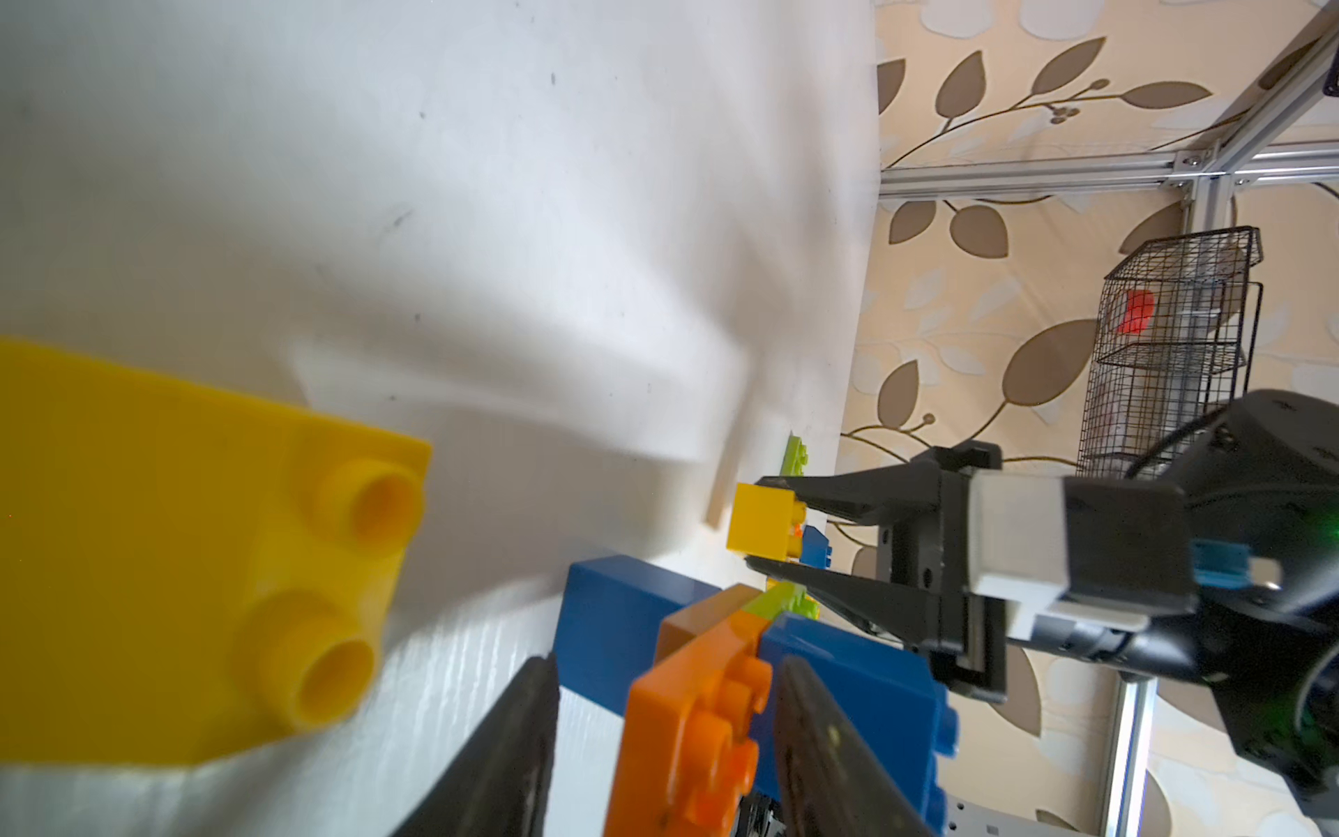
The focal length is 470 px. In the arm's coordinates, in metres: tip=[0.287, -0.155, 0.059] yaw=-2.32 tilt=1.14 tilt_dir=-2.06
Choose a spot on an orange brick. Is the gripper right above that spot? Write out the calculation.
Orange brick: pixel (689, 732)
Spot straight below the gripper: (668, 681)
Offset right in the picture ≈ -0.017 m (measured parallel to the ground, though from here the point appears right of the landing spot)
Offset up in the picture ≈ 0.010 m (measured parallel to the ground, though from here the point appears below the landing spot)
Picture right, in the arm's axes = (cos(yaw), sin(yaw)) = (cos(-2.32), sin(-2.32)) = (-0.681, -0.732)
Picture up, in the arm's axes = (-sin(yaw), cos(yaw)) = (0.732, -0.681)
Move = offset right * picture right + offset up * picture up = -0.017 * (-0.681, -0.732) + 0.010 * (0.732, -0.681) = (0.019, 0.006) m
Target = tip + move = (0.287, -0.155) + (0.019, 0.006) = (0.306, -0.149) m
Distance to move = sqrt(0.019^2 + 0.006^2) = 0.01992 m
Lined up (within 0.02 m)? 0.01992 < 0.02, so yes
